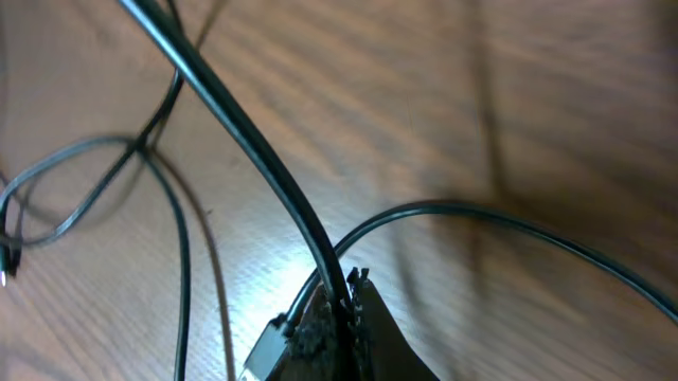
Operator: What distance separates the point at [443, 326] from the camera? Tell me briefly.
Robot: The depth is 14.2 cm.
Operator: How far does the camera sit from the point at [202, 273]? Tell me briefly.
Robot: Close to 18.1 cm.
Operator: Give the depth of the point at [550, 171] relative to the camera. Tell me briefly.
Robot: 13.1 cm, roughly.
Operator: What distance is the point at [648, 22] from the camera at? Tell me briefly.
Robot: 12.2 cm.
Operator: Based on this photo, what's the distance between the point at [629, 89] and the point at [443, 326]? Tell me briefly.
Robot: Around 11.4 cm, point to point.
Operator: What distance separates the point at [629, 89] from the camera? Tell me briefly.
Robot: Estimated at 12.3 cm.
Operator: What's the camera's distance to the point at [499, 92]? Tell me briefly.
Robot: 13.7 cm from the camera.
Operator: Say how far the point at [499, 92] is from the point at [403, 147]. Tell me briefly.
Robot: 4.4 cm
